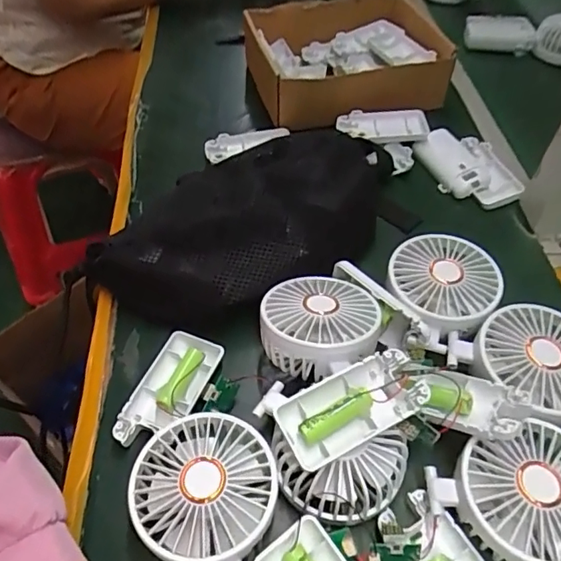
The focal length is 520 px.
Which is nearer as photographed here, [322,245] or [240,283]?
[240,283]

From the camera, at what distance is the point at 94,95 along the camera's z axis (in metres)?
0.790

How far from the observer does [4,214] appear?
104.5 centimetres

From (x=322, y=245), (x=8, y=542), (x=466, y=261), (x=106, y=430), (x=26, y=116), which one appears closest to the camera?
(x=8, y=542)

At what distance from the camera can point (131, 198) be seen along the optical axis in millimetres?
519

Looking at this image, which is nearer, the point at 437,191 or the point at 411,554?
the point at 411,554

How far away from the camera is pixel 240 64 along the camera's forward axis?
26.55 inches

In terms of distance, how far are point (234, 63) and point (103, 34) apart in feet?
0.827

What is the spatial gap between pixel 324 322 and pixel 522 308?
0.153 metres

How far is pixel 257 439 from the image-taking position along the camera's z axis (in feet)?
1.070

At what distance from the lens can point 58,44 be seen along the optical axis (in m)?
0.789

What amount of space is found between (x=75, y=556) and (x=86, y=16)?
76.0 centimetres

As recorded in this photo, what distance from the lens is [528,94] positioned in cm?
88.3

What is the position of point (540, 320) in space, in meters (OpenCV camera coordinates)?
(0.197, 0.030, 0.392)

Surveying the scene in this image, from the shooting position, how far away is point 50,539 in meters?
0.282

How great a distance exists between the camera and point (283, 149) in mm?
457

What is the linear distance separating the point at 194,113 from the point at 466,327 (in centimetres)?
41.9

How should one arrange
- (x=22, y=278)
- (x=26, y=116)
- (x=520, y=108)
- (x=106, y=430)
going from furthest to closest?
(x=22, y=278), (x=520, y=108), (x=26, y=116), (x=106, y=430)

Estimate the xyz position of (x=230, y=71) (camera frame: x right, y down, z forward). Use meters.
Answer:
(-0.066, -0.279, 0.690)

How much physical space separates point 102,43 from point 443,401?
746mm

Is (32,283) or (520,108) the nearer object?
(520,108)

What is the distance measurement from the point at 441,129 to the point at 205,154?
0.824 feet

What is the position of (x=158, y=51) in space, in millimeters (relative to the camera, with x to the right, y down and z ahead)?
(-176, -330, 744)
